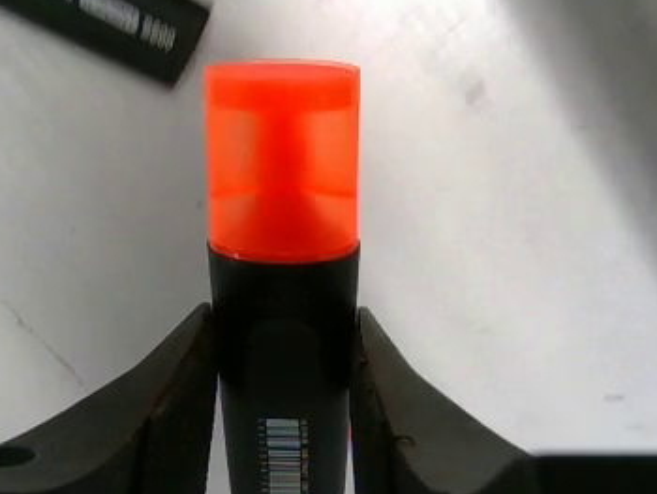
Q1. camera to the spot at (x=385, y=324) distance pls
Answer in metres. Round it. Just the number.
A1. 0.22

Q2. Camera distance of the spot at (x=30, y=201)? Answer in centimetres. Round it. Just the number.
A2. 20

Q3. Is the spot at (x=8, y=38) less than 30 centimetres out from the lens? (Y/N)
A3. Y

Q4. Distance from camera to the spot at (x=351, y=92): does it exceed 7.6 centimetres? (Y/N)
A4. Y

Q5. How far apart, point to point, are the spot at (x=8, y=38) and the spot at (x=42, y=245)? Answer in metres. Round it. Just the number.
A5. 0.06

